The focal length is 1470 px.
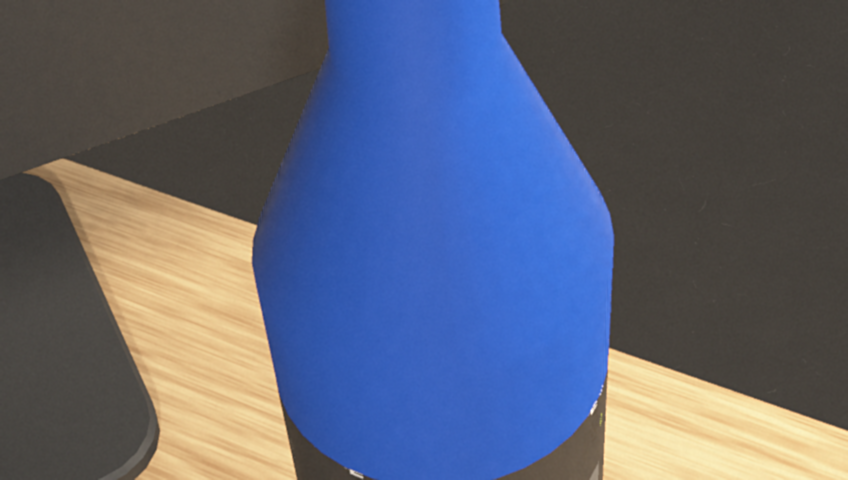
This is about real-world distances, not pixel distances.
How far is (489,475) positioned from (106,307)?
0.880 feet

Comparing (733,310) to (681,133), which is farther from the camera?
(681,133)

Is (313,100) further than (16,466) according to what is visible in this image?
No

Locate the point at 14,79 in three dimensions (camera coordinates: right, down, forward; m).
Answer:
(-0.130, -0.051, 0.467)

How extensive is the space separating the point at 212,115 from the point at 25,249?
1318 millimetres

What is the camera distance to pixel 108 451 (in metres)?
0.494

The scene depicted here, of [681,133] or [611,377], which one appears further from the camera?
[681,133]

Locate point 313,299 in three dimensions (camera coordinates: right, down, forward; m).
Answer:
(-0.021, 0.012, 0.285)

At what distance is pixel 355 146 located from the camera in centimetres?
26.8

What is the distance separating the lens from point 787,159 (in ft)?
5.727

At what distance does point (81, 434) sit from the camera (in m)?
0.500

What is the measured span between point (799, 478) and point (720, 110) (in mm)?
1374

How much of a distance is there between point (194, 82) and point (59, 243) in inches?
4.14

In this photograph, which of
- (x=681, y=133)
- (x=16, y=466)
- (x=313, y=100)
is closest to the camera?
(x=313, y=100)

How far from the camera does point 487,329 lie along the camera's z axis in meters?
0.280

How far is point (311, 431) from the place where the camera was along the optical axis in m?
0.314

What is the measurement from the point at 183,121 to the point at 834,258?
0.812m

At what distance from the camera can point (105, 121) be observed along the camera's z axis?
19.42 inches

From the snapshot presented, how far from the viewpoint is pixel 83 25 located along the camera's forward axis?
465 millimetres

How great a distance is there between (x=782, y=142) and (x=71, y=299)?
1353 millimetres

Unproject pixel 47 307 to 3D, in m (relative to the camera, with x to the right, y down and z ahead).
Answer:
(-0.139, 0.025, 0.541)

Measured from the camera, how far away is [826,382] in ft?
4.964

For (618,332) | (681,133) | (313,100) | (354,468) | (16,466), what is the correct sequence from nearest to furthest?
(313,100) < (354,468) < (16,466) < (618,332) < (681,133)
